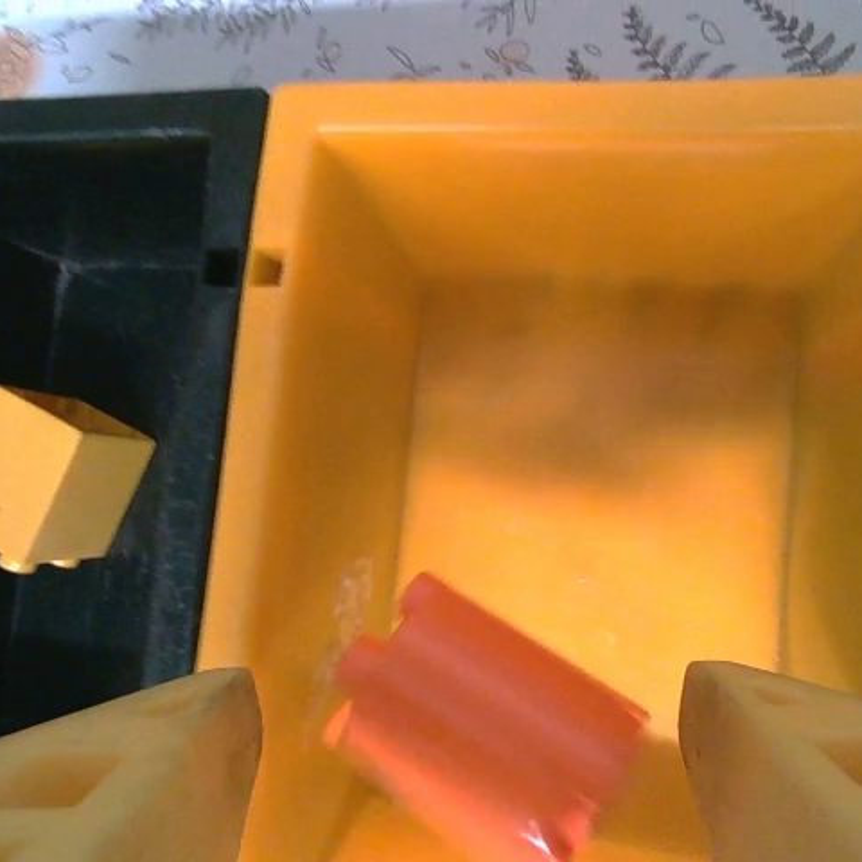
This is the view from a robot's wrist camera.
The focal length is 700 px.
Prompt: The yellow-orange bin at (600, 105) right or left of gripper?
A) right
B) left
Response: A

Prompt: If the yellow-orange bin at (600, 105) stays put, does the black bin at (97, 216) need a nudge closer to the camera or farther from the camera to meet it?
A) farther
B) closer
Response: B

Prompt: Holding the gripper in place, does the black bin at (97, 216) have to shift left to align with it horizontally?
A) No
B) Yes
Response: A

